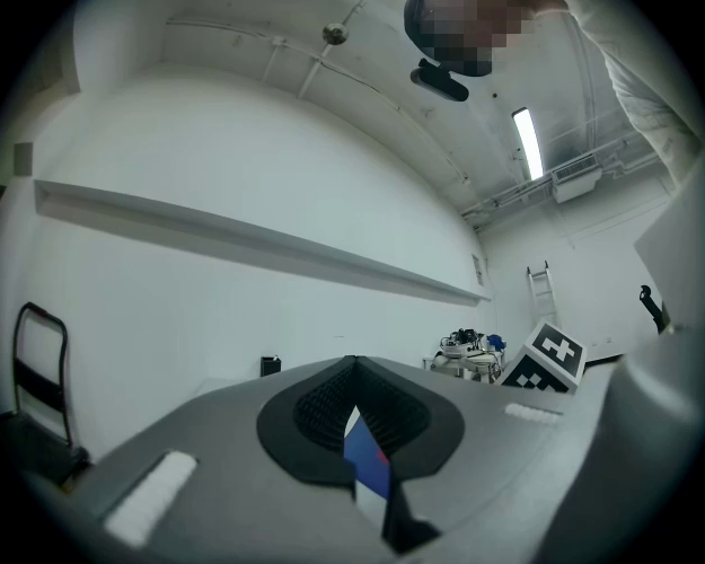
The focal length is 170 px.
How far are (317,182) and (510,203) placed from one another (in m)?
8.215

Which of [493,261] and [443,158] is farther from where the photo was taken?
[493,261]

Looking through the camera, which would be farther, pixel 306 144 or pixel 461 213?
pixel 461 213

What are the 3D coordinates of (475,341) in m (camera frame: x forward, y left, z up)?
(2.625, -2.258, -1.107)

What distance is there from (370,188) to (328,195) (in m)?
1.031

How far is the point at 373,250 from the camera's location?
2615 millimetres

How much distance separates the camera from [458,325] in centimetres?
394.0

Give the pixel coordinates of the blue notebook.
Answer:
(369, 461)

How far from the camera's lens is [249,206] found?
1715 millimetres

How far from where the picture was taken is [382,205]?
3.060 metres

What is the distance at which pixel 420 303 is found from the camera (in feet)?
10.603

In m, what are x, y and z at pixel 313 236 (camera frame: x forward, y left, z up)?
(2.099, 0.500, 0.576)

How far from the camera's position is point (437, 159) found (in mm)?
4127

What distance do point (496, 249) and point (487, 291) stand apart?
7.724 feet

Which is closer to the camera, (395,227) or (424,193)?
(395,227)

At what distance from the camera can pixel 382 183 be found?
3.297 metres

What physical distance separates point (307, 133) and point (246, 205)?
6.617 feet

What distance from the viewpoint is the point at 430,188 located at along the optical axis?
15.744ft
